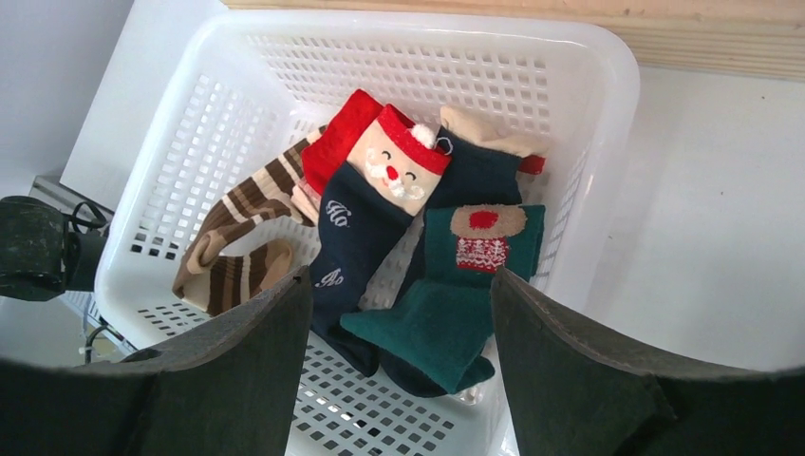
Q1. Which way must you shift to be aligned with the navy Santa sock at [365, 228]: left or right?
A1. Left.

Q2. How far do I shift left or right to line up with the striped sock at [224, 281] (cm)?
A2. Left 15.9 centimetres.

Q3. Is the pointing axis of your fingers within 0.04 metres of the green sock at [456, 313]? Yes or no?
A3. No.

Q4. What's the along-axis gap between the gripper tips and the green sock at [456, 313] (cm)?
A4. Approximately 3.0 centimetres.

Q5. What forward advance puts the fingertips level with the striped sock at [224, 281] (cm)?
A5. Approximately 11.0 centimetres.

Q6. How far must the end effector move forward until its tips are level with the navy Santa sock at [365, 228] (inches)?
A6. Approximately 4.2 inches.

